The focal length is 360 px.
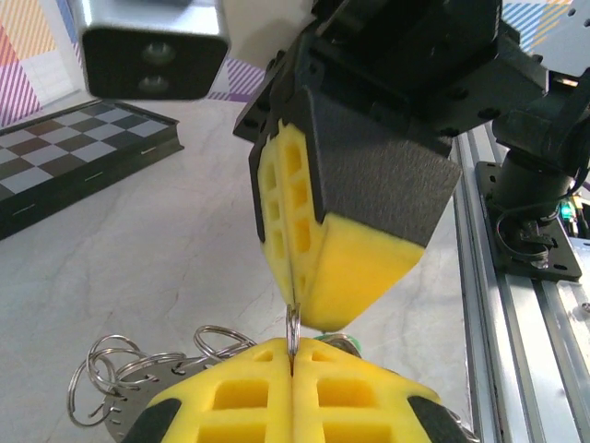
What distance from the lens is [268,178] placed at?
0.433 feet

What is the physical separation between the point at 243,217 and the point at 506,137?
271 mm

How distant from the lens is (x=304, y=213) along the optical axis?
4.23 inches

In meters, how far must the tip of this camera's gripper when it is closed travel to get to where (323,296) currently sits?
0.02

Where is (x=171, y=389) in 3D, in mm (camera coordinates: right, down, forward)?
(-22, 31, 67)

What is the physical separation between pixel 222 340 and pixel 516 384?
0.21 m

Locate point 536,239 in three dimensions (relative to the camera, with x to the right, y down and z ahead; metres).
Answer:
(0.234, 0.016, 0.339)

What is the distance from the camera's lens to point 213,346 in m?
0.27

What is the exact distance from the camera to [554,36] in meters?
0.29

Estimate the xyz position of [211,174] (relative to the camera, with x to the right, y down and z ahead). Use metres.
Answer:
(-0.101, -0.062, 0.470)

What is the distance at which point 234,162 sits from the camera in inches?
19.47

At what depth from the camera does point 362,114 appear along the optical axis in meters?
0.10

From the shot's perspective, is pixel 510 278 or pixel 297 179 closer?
pixel 297 179

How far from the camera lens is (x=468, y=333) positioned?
28.3 cm

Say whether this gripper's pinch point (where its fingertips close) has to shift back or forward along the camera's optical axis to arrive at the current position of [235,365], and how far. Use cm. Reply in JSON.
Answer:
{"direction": "back", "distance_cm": 1.7}

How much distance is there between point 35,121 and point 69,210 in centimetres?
19.3

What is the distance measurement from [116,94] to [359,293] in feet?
0.33

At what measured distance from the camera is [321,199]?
95 mm

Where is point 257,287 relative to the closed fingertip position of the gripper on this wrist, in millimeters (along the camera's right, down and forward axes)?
(-29, 22, 226)

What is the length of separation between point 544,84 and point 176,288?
293 mm

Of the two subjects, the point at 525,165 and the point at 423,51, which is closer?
the point at 423,51

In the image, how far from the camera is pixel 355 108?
4.44 inches

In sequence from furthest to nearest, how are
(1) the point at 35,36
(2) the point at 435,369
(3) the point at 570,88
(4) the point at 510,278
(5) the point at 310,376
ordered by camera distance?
(1) the point at 35,36
(4) the point at 510,278
(3) the point at 570,88
(2) the point at 435,369
(5) the point at 310,376

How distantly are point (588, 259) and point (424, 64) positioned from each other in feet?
1.15

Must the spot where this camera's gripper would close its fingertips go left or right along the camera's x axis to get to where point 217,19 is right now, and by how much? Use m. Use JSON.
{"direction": "left", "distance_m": 0.022}

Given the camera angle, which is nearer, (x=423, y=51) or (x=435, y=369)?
(x=423, y=51)

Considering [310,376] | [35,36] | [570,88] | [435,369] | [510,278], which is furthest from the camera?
[35,36]
